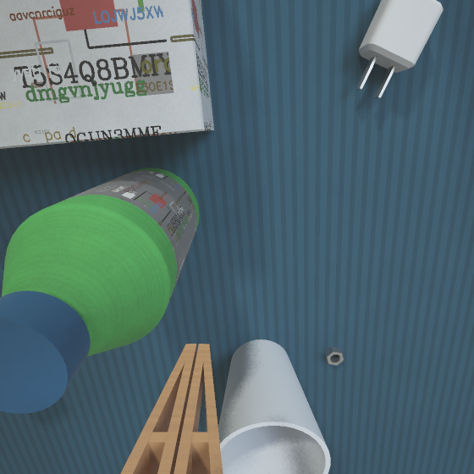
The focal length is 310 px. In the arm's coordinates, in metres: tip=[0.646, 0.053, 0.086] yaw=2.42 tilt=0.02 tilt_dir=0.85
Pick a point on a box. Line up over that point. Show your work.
Box: pixel (101, 70)
Where the gripper would land: (220, 216)
Offset right in the picture ≈ -0.046 m
Offset up in the picture ≈ 0.082 m
Picture right, in the arm's axes = (cos(yaw), sin(yaw)) = (cos(2.42), sin(2.42)) = (-0.751, 0.661)
Picture up, in the arm's axes = (-sin(yaw), cos(yaw)) = (-0.661, -0.751)
Move = offset right · picture right + offset up · picture up = -0.046 · (-0.751, 0.661) + 0.082 · (-0.661, -0.751) = (-0.020, -0.092) m
Goal = tip + move = (0.646, 0.053) + (-0.020, -0.092) = (0.626, -0.039) m
Distance to move = √((-0.020)² + (-0.092)²) = 0.094 m
Lined up before the move (within 0.02 m)? 0.094 ≥ 0.02, so no
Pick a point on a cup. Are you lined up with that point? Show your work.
Cup: pixel (268, 402)
Where the gripper would land: (220, 216)
Offset right in the picture ≈ 0.032 m
Offset up in the picture ≈ -0.098 m
Picture right, in the arm's axes = (cos(yaw), sin(yaw)) = (cos(2.42), sin(2.42)) = (-0.751, 0.661)
Picture up, in the arm's axes = (-sin(yaw), cos(yaw)) = (-0.661, -0.751)
Move = offset right · picture right + offset up · picture up = 0.032 · (-0.751, 0.661) + (-0.098) · (-0.661, -0.751) = (0.041, 0.095) m
Goal = tip + move = (0.646, 0.053) + (0.041, 0.095) = (0.687, 0.148) m
Distance to move = √(0.041² + 0.095²) = 0.103 m
Lined up (within 0.02 m)? 0.103 ≥ 0.02, so no
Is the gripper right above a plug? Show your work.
Plug: pixel (398, 36)
Where the gripper would land: (220, 216)
Offset right in the picture ≈ 0.099 m
Offset up in the picture ≈ 0.107 m
Picture right, in the arm's axes = (cos(yaw), sin(yaw)) = (cos(2.42), sin(2.42)) = (-0.751, 0.661)
Picture up, in the arm's axes = (-sin(yaw), cos(yaw)) = (-0.661, -0.751)
Move = offset right · picture right + offset up · picture up = 0.099 · (-0.751, 0.661) + 0.107 · (-0.661, -0.751) = (-0.145, -0.015) m
Goal = tip + move = (0.646, 0.053) + (-0.145, -0.015) = (0.501, 0.038) m
Distance to move = √((-0.145)² + (-0.015)²) = 0.146 m
Lined up (within 0.02 m)? 0.146 ≥ 0.02, so no
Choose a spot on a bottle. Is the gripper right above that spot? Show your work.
Bottle: pixel (89, 280)
Where the gripper would land: (220, 216)
Offset right in the picture ≈ -0.034 m
Offset up in the picture ≈ 0.015 m (measured in the arm's xy plane; from this camera angle, the point appears below the landing spot)
Picture right, in the arm's axes = (cos(yaw), sin(yaw)) = (cos(2.42), sin(2.42)) = (-0.751, 0.661)
Picture up, in the arm's axes = (-sin(yaw), cos(yaw)) = (-0.661, -0.751)
Move = offset right · picture right + offset up · picture up = -0.034 · (-0.751, 0.661) + 0.015 · (-0.661, -0.751) = (0.016, -0.034) m
Goal = tip + move = (0.646, 0.053) + (0.016, -0.034) = (0.662, 0.019) m
Distance to move = √(0.016² + (-0.034)²) = 0.038 m
Lined up (within 0.02 m)? 0.038 ≥ 0.02, so no
